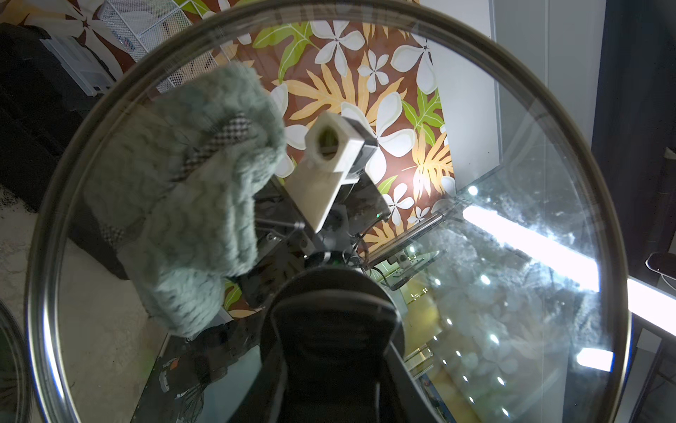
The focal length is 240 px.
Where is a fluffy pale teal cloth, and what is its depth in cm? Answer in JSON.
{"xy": [179, 228], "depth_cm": 11.0}
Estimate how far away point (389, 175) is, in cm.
79.3
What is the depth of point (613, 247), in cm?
12.2
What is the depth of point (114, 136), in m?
0.116
